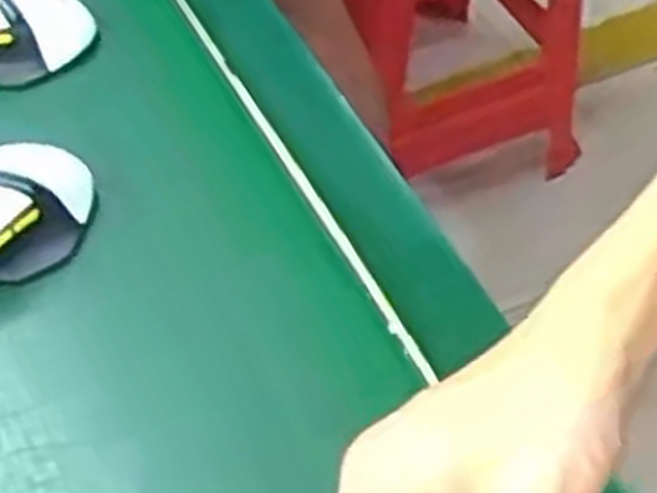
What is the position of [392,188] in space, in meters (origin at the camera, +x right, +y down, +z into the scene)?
(0.035, -0.032, 0.683)

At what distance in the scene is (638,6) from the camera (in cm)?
186.1

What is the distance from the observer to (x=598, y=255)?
1.263ft

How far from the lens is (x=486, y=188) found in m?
1.612

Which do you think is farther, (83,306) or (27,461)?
(83,306)

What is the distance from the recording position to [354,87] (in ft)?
4.417

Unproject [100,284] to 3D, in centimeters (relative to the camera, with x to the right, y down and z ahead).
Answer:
(-12.1, 2.0, 64.5)

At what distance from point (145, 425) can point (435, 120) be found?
927 mm

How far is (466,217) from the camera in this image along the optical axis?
1.527m

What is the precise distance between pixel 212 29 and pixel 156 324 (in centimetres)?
21.5

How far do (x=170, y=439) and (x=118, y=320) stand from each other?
7.7cm

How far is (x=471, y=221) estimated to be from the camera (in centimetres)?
151.8

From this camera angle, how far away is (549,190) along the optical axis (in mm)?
1542

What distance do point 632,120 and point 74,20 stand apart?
3.508 feet

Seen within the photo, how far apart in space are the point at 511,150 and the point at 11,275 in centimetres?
106.7

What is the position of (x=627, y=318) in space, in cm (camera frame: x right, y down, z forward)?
(8.8, 2.1, 37.0)

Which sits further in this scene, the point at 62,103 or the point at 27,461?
the point at 62,103

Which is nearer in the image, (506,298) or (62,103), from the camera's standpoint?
(62,103)

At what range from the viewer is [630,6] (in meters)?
1.863

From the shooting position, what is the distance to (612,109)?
169.5 cm

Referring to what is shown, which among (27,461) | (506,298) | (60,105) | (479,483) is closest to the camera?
(479,483)

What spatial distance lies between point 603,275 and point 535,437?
54mm

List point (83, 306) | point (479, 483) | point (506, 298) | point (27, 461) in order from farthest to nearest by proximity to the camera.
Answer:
point (506, 298), point (83, 306), point (27, 461), point (479, 483)
